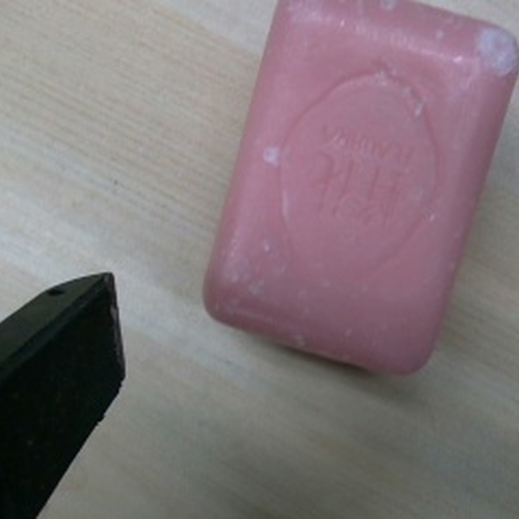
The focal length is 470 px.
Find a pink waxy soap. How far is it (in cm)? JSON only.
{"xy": [388, 74], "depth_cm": 9.4}
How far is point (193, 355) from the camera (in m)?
0.13
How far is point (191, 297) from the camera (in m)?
0.13
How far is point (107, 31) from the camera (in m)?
0.12
